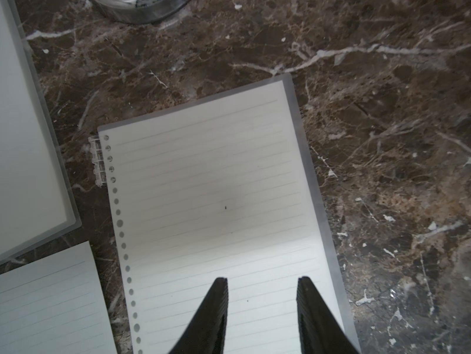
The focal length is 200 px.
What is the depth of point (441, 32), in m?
0.180
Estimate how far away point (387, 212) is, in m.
0.170
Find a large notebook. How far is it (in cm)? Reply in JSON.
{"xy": [205, 168], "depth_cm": 18.3}
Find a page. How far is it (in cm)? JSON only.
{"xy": [42, 303], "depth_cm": 18.2}
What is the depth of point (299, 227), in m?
0.173
